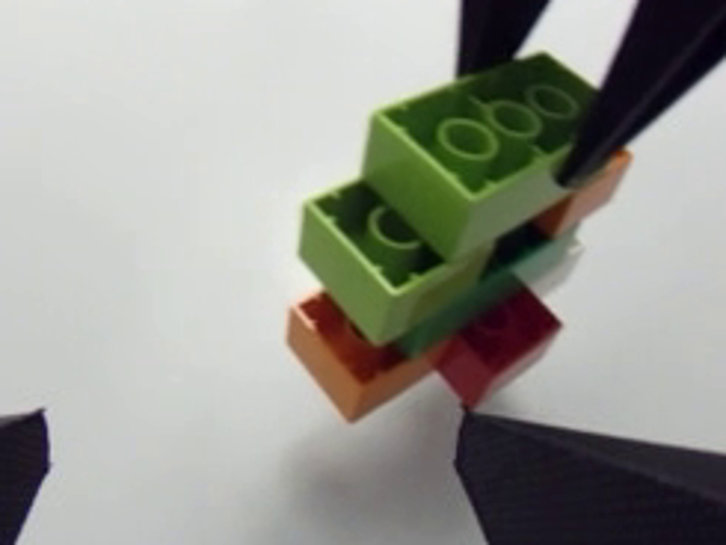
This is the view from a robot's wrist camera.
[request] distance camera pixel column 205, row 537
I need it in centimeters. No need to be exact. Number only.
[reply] 20
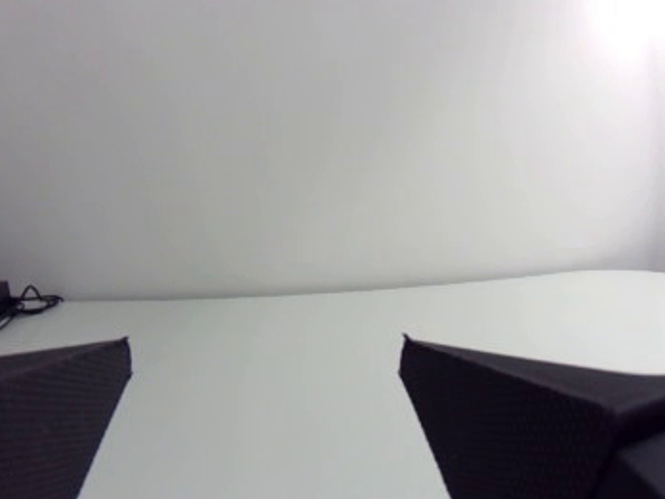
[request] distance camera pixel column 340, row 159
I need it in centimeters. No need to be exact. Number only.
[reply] 77
